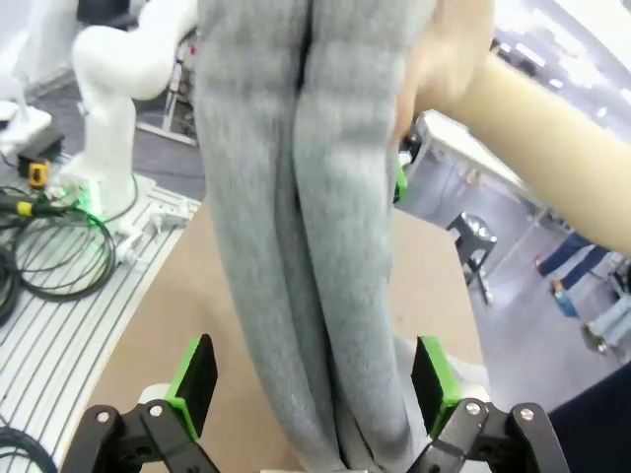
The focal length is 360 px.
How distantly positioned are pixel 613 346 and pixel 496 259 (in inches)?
62.51

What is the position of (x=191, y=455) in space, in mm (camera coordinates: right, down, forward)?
(-30, 51, 72)

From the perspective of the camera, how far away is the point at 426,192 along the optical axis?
318.1 cm

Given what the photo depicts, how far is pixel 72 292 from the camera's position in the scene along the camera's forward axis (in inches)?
21.73

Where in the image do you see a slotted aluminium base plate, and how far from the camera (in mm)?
(90,301), 558 mm

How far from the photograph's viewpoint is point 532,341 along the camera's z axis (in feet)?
6.849

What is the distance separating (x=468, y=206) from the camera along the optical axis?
3.333m

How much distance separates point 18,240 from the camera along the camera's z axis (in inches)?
22.00

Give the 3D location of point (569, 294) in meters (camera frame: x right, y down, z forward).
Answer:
(2.451, 0.481, 2.814)

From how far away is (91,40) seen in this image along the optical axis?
493 millimetres

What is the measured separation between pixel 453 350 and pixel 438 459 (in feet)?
1.883

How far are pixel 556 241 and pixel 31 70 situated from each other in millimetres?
5636

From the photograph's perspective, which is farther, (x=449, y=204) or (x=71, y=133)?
(x=449, y=204)

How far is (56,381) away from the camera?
42.9cm

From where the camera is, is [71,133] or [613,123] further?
[613,123]

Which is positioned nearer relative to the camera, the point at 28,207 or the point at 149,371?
the point at 149,371

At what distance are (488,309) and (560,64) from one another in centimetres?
460.6

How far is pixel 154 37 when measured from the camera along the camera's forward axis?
514 mm
